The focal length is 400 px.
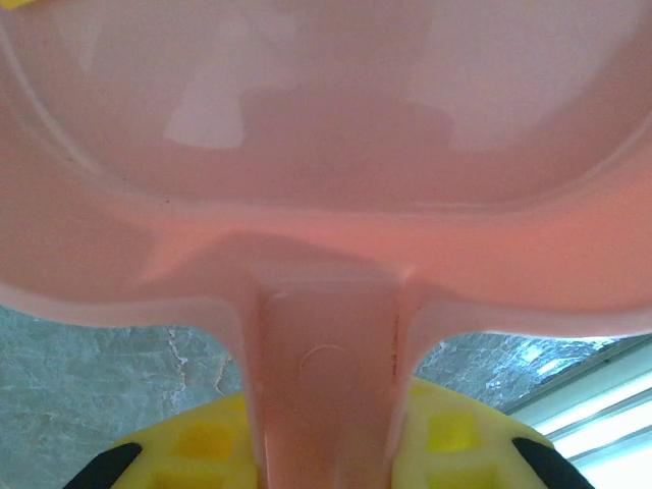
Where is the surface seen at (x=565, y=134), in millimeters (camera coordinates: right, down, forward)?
(47, -21, 77)

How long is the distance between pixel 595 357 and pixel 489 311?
0.121m

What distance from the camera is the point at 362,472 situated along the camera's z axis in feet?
0.227

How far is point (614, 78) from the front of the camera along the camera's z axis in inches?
2.89

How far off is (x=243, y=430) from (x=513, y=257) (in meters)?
0.055

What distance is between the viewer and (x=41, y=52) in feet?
0.245

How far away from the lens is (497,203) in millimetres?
79

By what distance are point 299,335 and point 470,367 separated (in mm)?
109

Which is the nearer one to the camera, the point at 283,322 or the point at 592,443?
the point at 283,322

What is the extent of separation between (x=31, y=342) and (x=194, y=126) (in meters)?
0.114

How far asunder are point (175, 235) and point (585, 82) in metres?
0.082

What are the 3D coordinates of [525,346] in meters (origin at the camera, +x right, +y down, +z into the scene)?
(0.072, 0.036, 0.141)

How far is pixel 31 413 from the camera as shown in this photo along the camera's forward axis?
0.170 meters

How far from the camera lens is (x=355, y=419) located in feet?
0.216

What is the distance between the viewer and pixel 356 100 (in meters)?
0.077

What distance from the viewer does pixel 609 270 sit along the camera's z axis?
6.2cm

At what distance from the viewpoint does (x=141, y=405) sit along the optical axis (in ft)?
0.546

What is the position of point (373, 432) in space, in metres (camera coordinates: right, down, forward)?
(0.009, 0.031, 0.066)

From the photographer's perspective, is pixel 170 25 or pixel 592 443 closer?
pixel 170 25

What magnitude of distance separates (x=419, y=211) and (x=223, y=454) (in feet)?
0.190

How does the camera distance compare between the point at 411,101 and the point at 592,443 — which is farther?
the point at 592,443
